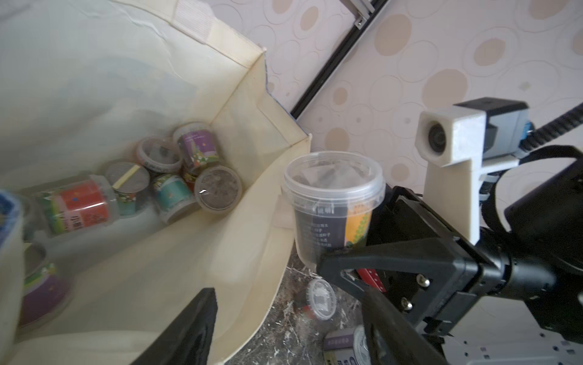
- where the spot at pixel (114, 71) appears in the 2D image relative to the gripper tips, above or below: above
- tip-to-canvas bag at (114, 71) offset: 188 mm left, 89 mm up, 183 mm forward
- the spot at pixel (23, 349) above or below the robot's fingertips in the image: below
